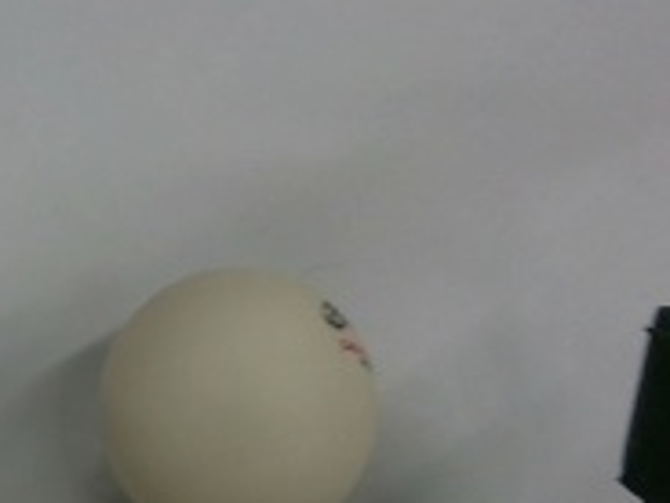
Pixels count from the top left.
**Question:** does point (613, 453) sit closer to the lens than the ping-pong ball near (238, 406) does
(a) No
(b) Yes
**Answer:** (a) No

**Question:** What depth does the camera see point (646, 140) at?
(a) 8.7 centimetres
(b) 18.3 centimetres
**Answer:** (b) 18.3 centimetres

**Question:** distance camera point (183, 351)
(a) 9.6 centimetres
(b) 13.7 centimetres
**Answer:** (a) 9.6 centimetres

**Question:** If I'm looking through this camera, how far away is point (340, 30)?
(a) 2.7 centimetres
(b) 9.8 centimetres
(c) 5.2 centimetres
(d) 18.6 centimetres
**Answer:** (d) 18.6 centimetres

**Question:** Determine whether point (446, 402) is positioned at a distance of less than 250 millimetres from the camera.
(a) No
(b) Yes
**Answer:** (b) Yes

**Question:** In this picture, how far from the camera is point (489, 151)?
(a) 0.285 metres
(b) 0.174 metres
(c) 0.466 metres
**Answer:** (b) 0.174 metres

